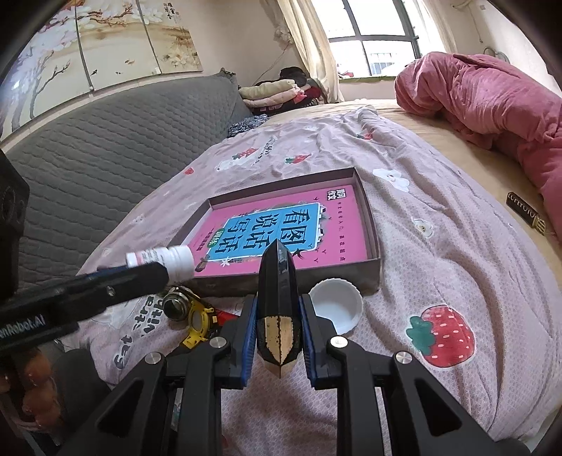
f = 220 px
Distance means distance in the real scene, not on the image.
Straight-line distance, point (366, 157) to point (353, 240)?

Estimated: 30.4 centimetres.

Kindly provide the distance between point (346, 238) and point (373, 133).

Looks like 45.9 centimetres.

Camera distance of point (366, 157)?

44.1 centimetres from the camera.

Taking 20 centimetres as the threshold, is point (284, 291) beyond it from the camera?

No

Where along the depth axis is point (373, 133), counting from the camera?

Somewhere near 52.2 centimetres.

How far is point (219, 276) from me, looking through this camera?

Looks like 22.2 centimetres.

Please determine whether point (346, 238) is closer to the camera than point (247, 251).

Yes

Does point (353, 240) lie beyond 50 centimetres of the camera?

No

